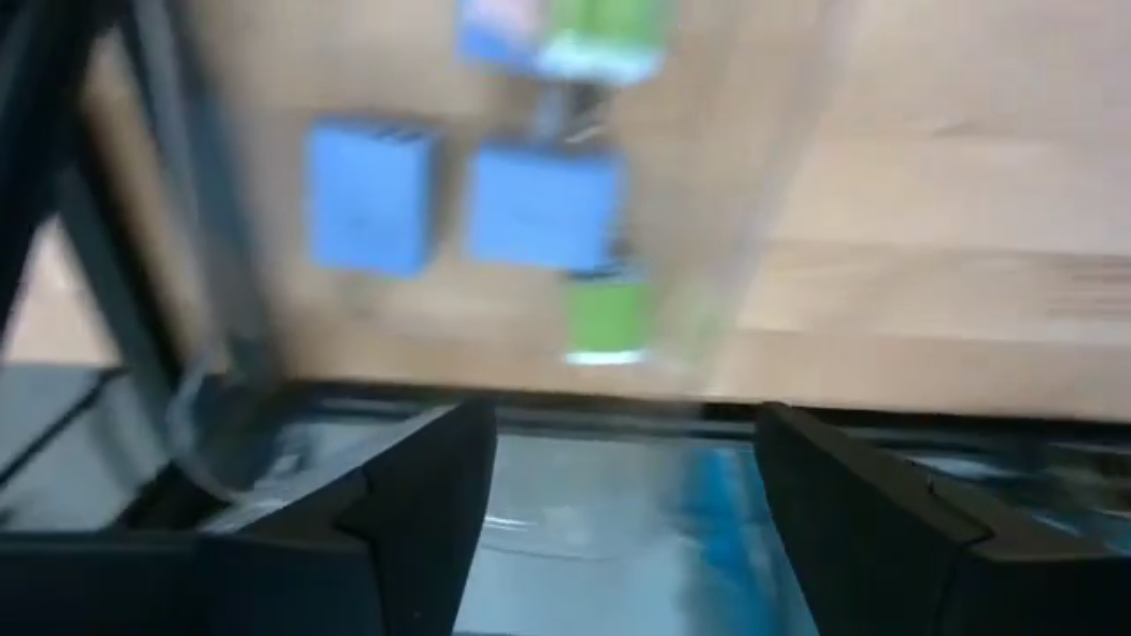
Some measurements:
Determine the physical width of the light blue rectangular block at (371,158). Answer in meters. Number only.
0.048
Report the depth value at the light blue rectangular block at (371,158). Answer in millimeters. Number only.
212
